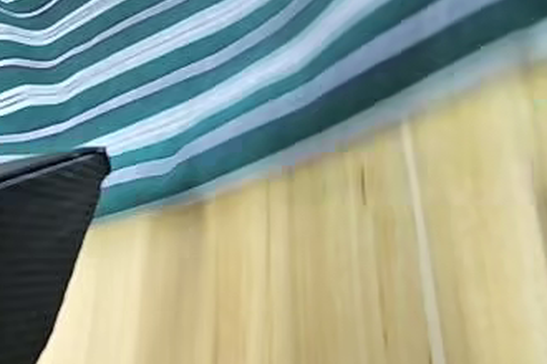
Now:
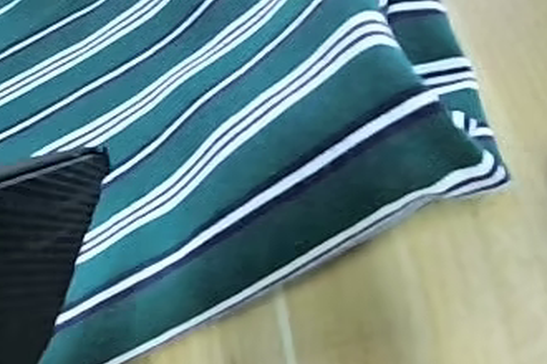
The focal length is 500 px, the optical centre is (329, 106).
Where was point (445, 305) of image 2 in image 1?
out of view
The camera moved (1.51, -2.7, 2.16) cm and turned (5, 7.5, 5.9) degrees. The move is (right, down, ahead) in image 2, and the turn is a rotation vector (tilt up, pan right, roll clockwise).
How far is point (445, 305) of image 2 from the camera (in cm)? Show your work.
In image 1: out of view, so can't triangulate
Estimated depth ≈ 10.0 cm
